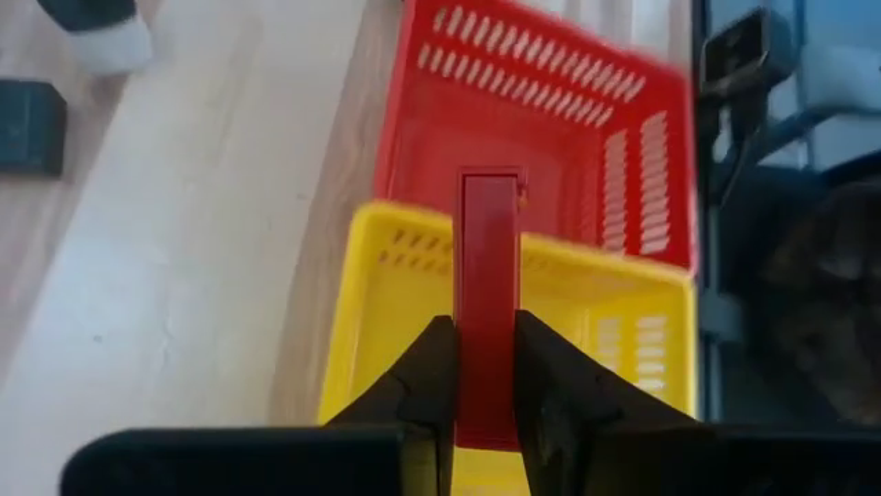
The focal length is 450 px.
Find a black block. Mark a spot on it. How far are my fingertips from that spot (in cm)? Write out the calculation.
Where the fingertips would meet: at (485, 330), depth ≈ 11.0 cm
Black block: at (32, 102), depth ≈ 16.5 cm
Ahead = object depth - fingertip depth = 16.5 - 11.0 = 5.5 cm
Right of the fingertips ≈ -16.4 cm
Down from the fingertips ≈ -7.5 cm
Total distance = √(ahead² + right² + down²) = √(5.5² + (-16.4)² + (-7.5)²) = 18.9 cm
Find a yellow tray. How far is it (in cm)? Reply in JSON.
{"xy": [613, 301], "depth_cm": 22.4}
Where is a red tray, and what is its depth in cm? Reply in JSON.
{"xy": [518, 95], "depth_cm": 25.0}
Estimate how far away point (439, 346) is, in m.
0.085
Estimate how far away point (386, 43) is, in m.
0.239
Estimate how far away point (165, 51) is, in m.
0.200
